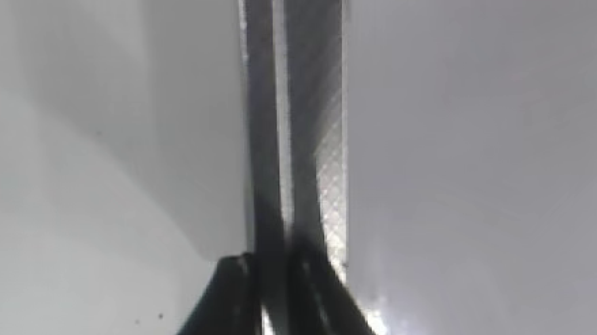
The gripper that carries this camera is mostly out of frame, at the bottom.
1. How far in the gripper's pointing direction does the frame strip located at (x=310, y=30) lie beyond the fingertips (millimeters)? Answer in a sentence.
Ignoring sideways offset, the frame strip located at (x=310, y=30) is ahead of the fingertips along the gripper's pointing direction by 6 mm.
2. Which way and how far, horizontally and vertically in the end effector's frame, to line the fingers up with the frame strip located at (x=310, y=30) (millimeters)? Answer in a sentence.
The sideways and vertical offset from the gripper's axis to the frame strip located at (x=310, y=30) is 5 mm right and 53 mm up.
